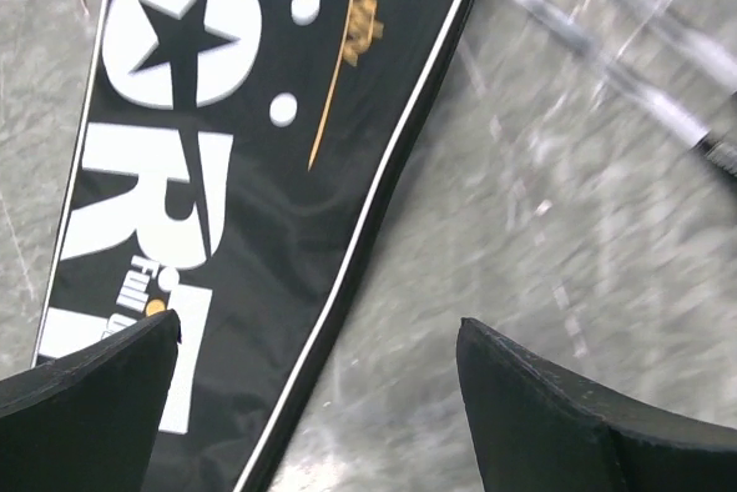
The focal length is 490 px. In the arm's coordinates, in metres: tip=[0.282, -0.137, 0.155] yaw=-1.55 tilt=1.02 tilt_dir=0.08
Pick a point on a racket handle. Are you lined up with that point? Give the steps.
Racket handle: at (716, 149)
Going straight down, the gripper lands at: (349, 330)
Offset right in the picture ≈ 0.209 m
Offset up in the picture ≈ 0.105 m
Picture right, in the arm's axes = (cos(yaw), sin(yaw)) = (cos(-1.55), sin(-1.55)) = (0.021, -1.000)
Picture up, in the arm's axes = (-sin(yaw), cos(yaw)) = (1.000, 0.021)
Move = offset right × picture right + offset up × picture up = 0.209 × (0.021, -1.000) + 0.105 × (1.000, 0.021) = (0.109, -0.207) m
Goal = tip + move = (0.282, -0.137) + (0.109, -0.207) = (0.391, -0.344) m
Distance to move = √(0.109² + (-0.207)²) = 0.234 m
Lined up (within 0.02 m)? 0.234 ≥ 0.02, so no
